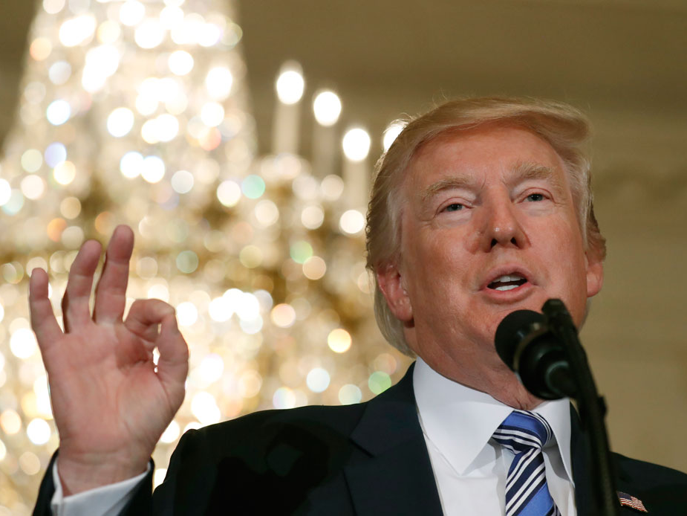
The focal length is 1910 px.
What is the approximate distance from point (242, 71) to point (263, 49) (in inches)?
171

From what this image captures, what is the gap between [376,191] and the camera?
13.5ft

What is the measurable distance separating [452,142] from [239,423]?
2.63 ft

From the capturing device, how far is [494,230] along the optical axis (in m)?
3.36

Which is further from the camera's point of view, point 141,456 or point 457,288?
point 457,288

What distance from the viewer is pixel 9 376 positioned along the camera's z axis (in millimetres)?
4466

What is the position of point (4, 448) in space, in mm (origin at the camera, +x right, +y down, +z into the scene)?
(-796, 447, 4486)

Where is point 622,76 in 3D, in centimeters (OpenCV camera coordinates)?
(152, -99, 1044)

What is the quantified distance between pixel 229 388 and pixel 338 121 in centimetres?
543

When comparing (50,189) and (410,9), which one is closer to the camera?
(50,189)

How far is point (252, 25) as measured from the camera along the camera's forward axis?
9.39 metres

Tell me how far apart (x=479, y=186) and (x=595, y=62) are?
22.5 ft

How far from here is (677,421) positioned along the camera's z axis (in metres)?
10.6

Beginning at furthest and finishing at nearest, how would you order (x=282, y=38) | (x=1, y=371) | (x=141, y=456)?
(x=282, y=38) → (x=1, y=371) → (x=141, y=456)

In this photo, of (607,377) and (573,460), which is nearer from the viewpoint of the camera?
(573,460)

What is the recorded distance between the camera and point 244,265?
5.12 m

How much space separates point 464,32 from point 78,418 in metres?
7.47

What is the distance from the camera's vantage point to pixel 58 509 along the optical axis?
2565 millimetres

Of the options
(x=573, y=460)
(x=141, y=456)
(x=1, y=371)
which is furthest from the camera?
(x=1, y=371)

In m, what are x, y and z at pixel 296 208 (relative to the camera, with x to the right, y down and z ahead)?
(-0.13, -0.14, 5.41)

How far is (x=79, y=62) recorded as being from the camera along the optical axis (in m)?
4.90

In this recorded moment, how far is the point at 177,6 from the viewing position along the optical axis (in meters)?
5.01

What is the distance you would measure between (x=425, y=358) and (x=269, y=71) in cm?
633
